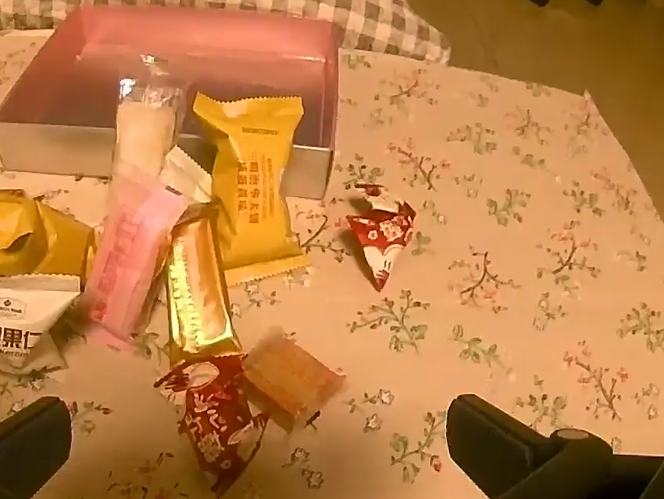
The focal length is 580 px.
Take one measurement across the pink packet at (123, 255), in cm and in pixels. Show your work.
Actual size: about 10.5 cm
Edge pixels: (90, 339), (156, 177)
Size in the image = sqrt((156 - 90)^2 + (339 - 177)^2) = 175 px
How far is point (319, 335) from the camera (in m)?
0.343
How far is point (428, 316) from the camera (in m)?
0.358
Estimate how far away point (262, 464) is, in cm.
29.0
